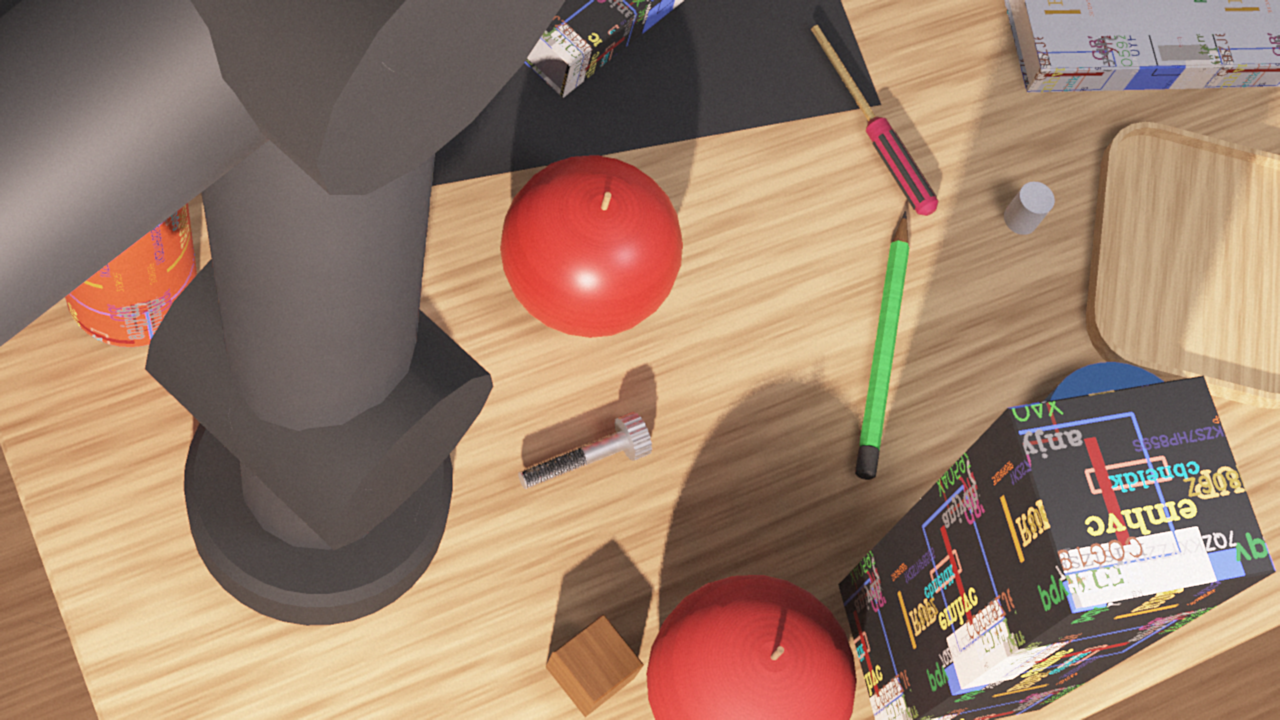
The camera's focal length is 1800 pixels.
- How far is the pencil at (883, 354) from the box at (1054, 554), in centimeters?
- Approx. 24.3 centimetres.
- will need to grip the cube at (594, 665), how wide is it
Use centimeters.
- Approx. 3.1 centimetres.
